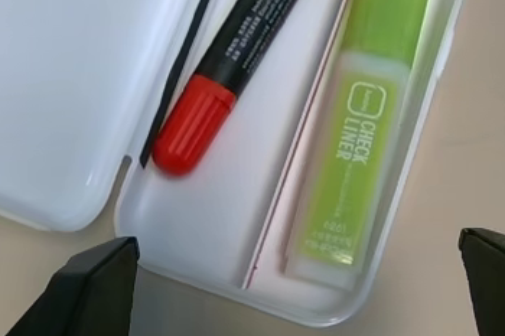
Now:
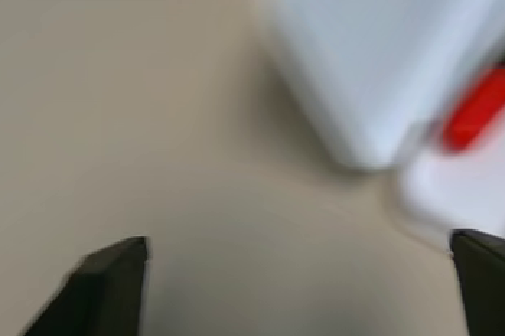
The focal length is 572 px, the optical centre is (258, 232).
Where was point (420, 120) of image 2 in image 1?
[133, 151]
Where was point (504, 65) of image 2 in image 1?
[208, 75]
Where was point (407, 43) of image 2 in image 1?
[84, 81]
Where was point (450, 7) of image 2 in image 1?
[138, 21]
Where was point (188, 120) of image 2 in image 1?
out of view
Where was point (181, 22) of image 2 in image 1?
out of view
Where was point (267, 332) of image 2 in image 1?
out of view
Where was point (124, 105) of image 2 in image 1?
out of view
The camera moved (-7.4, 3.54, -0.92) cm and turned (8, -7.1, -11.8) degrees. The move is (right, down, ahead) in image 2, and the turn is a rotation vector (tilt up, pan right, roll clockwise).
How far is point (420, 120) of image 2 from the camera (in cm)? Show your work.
Same point in image 1: (133, 151)
Lens distortion: small
Corrected for the turn = (133, 151) rotated by (-8, 7.1, 11.8) degrees = (217, 216)
Disparity in x = 217 - 420 = -203 px
Pixels from centre = 217 - 258 = -41 px
Depth = (focal length × move right - pixels from centre × move ahead) / disparity = (572 × (-7.4) - (-41) × (-0.92)) / (-203) = (-4232.8 - 37.72) / (-203) = -4270.52 / (-203) = 21.0 cm
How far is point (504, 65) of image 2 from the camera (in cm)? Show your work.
Same point in image 1: (208, 75)
Lens distortion: small
Corrected for the turn = (208, 75) rotated by (-8, 7.1, 11.8) degrees = (303, 158)
Disparity in x = 303 - 504 = -201 px
Pixels from centre = 303 - 258 = 45 px
Depth = (focal length × move right - pixels from centre × move ahead) / disparity = (572 × (-7.4) - 45 × (-0.92)) / (-201) = (-4232.8 - (-41.4)) / (-201) = -4191.4 / (-201) = 20.9 cm
